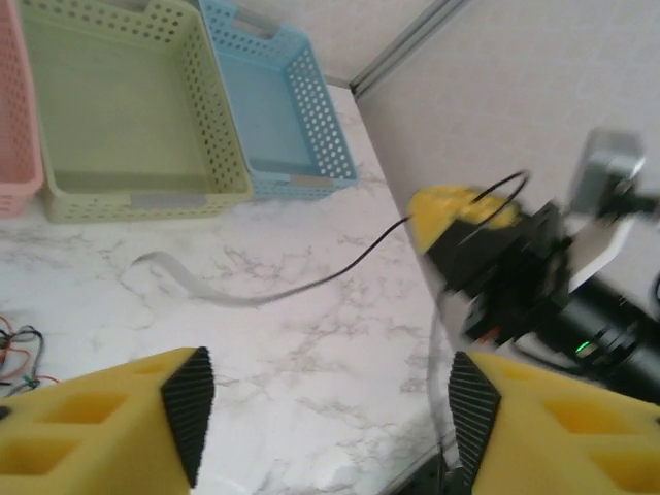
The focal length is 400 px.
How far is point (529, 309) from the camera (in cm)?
22.3
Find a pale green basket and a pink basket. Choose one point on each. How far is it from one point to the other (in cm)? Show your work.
Pale green basket: pixel (140, 144), depth ≈ 50.3 cm
Pink basket: pixel (22, 172), depth ≈ 37.5 cm
Difference in the image plane ≈ 7.9 cm
Depth difference = 50.3 - 37.5 = 12.8 cm
Total distance = √(difference in the image plane² + depth difference²) = √(7.9² + 12.8²) = 15.0 cm
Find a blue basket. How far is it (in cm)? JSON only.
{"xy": [292, 138], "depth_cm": 68.8}
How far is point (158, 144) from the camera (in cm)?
51.8
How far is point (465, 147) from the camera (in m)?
0.786
